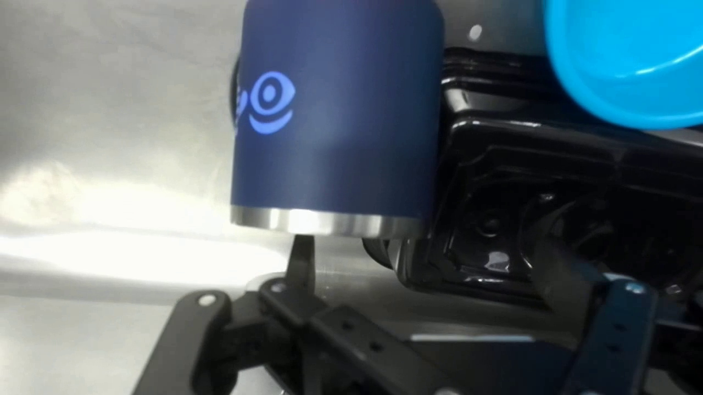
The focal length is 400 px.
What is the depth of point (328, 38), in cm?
13.6
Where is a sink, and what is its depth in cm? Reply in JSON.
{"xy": [132, 148], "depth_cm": 23.7}
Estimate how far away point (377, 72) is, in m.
0.140
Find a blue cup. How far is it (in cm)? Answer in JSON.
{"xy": [340, 126], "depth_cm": 13.9}
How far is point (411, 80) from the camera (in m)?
0.147
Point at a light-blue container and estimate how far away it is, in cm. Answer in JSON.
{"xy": [632, 55], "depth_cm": 20.8}
